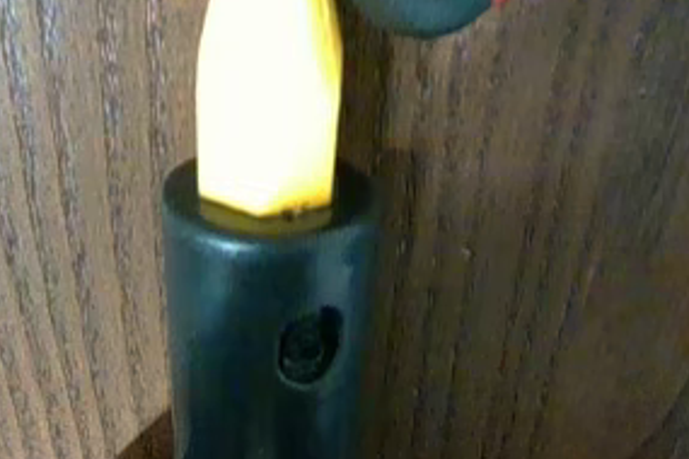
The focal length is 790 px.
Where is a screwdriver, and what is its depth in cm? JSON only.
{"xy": [269, 206], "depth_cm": 6.2}
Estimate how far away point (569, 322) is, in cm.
8.4
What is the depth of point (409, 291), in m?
0.081
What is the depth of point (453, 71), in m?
0.068
